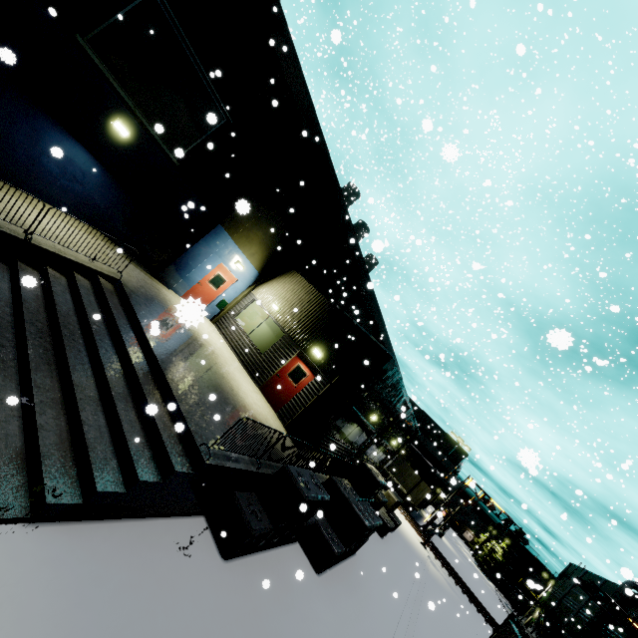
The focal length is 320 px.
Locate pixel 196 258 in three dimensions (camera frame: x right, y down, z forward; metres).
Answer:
(-5.31, -2.62, 13.86)

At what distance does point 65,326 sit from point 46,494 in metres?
3.91

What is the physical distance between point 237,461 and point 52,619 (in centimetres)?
360

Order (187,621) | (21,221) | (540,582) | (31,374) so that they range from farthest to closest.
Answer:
1. (540,582)
2. (21,221)
3. (31,374)
4. (187,621)

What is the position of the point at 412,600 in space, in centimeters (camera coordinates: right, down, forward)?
(432, 1304, 1477)

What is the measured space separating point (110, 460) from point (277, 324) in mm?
10537

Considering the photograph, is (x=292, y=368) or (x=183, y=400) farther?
(x=292, y=368)

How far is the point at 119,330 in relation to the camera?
7.55m

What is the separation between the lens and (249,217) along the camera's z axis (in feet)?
46.7

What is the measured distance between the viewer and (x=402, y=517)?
32500 mm

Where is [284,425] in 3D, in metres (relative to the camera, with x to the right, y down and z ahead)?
(-1.37, 4.24, 12.74)

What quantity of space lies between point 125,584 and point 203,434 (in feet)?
8.19

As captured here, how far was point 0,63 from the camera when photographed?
8016 mm

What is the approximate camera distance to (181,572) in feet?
17.8

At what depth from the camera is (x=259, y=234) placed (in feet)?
50.3

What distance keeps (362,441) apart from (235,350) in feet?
29.4

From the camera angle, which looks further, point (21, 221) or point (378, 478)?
point (378, 478)

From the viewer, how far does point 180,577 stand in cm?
534

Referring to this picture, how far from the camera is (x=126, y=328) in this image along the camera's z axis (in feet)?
26.0

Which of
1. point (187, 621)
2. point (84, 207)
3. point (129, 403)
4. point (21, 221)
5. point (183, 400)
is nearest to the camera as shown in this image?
point (187, 621)

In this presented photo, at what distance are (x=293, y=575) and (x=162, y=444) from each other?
5464mm

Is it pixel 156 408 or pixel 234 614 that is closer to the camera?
pixel 156 408

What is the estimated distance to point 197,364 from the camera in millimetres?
9570
